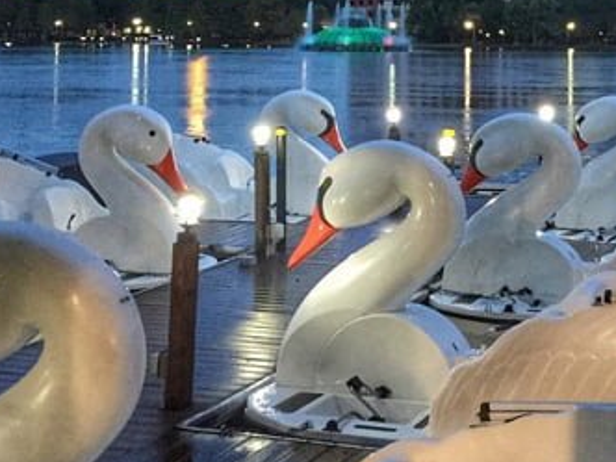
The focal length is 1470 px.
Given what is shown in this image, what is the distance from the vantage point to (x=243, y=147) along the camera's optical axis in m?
29.4

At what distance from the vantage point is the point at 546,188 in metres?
10.2

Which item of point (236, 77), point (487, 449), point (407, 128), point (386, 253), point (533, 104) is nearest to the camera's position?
point (487, 449)

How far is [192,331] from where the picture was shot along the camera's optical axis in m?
7.39

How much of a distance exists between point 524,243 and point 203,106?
36.0m

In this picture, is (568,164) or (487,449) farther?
(568,164)

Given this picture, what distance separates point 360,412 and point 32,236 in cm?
330

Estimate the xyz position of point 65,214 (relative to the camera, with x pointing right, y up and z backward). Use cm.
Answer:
(-218, 15, -1351)

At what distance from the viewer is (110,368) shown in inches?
156

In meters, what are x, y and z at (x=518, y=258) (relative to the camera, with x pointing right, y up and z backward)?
(1.42, -0.19, -9.90)

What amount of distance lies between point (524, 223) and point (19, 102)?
138 feet

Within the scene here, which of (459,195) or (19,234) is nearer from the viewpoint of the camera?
(19,234)

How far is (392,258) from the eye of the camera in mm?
7241

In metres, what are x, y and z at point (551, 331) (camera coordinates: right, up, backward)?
(0.84, -0.35, -5.03)

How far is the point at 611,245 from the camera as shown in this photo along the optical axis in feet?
40.7

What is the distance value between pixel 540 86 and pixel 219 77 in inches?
942

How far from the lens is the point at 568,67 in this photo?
75.8 m

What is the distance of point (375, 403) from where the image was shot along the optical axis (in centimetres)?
701

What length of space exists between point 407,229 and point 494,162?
10.4 feet

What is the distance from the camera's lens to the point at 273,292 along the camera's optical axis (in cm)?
1077

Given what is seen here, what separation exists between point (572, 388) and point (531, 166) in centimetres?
1810

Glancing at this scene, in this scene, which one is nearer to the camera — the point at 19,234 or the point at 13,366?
the point at 19,234

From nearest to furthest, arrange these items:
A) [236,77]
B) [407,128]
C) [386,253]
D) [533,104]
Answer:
[386,253] < [407,128] < [533,104] < [236,77]
